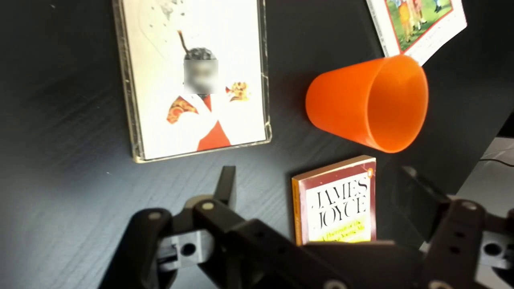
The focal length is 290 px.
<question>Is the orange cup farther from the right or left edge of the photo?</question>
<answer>Left.</answer>
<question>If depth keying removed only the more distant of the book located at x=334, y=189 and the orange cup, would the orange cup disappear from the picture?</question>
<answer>No.</answer>
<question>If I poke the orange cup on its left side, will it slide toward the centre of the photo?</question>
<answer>No.</answer>
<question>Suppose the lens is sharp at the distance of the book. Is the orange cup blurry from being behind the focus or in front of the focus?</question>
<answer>In front of the focus.</answer>
